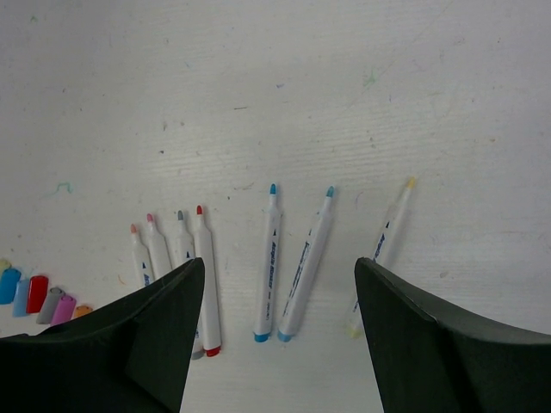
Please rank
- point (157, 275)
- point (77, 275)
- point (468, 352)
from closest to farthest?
1. point (468, 352)
2. point (157, 275)
3. point (77, 275)

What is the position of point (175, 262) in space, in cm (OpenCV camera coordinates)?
(-8.4, 4.0, 26.4)

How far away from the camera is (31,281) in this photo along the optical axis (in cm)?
28.7

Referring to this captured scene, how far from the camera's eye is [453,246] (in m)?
0.218

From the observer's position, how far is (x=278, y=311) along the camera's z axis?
247mm

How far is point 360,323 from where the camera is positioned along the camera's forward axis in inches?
8.98

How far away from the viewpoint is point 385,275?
0.119m

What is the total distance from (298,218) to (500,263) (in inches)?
5.24

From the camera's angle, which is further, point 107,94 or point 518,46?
point 107,94

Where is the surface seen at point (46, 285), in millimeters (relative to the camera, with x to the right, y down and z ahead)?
(-205, 64, 291)

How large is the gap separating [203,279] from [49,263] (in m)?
0.221

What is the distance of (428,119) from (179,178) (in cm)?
18.3

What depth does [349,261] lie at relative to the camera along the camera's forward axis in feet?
0.766

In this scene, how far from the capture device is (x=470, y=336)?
0.066 meters

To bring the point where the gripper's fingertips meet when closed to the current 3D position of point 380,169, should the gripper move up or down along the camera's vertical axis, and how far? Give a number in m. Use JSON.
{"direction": "up", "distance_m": 0.046}

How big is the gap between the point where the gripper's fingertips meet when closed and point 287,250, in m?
0.095

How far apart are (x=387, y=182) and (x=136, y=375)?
0.190 meters

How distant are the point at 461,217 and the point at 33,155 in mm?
345

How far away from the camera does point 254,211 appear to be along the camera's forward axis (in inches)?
9.77

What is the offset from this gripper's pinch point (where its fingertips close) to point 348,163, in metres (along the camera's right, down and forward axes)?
(0.046, -0.051, 0.083)

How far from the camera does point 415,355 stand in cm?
8.4

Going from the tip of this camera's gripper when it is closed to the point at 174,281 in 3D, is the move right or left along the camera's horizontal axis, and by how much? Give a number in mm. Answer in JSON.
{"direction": "left", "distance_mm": 34}

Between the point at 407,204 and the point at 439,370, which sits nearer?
the point at 439,370

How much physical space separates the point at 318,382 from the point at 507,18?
27.0 cm

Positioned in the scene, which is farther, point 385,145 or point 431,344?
point 385,145

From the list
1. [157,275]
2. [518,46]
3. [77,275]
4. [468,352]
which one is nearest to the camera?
[468,352]

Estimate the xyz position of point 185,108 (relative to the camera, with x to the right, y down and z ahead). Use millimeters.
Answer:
(-74, -79, 258)
